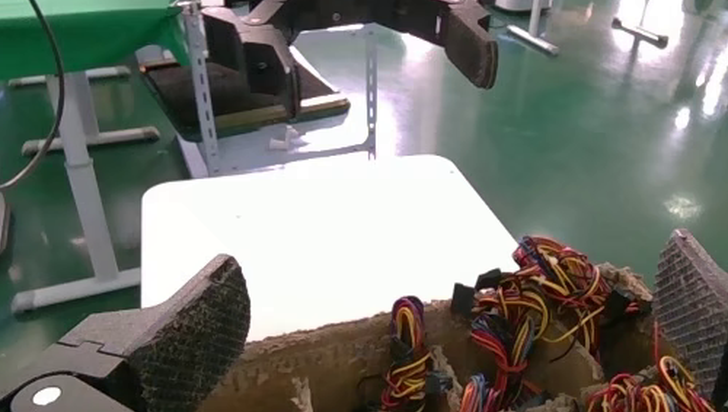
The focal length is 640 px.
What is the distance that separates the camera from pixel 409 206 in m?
1.072

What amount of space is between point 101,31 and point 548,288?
3.953 feet

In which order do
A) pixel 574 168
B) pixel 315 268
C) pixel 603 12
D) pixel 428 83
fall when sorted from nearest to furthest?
1. pixel 315 268
2. pixel 574 168
3. pixel 428 83
4. pixel 603 12

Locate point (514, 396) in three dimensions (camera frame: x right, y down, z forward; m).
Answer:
(0.116, 0.147, 0.482)

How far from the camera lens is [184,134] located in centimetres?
181.9

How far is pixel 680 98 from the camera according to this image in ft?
9.833

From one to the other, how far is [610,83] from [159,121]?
216.5 centimetres

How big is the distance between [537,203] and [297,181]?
1.323 meters

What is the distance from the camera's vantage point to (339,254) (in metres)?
0.969

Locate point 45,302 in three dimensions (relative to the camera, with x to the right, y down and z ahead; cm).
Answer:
(-84.5, 25.7, 174.4)

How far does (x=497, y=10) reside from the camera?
4.095m

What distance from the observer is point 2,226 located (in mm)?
1962

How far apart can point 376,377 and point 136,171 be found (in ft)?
6.822

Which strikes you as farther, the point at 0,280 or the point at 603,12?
the point at 603,12

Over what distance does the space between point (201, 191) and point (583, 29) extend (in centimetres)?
333.6

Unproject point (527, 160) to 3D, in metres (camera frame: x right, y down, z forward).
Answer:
(0.655, -0.180, 2.499)

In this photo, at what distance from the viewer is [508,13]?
4.064 metres

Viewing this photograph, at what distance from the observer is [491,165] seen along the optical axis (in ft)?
8.103

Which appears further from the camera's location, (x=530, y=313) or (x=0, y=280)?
(x=0, y=280)

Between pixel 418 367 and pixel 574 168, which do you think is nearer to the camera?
pixel 418 367

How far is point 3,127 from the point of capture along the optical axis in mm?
2663

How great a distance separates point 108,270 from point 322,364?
1451 millimetres

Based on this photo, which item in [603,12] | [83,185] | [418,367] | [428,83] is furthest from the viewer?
[603,12]
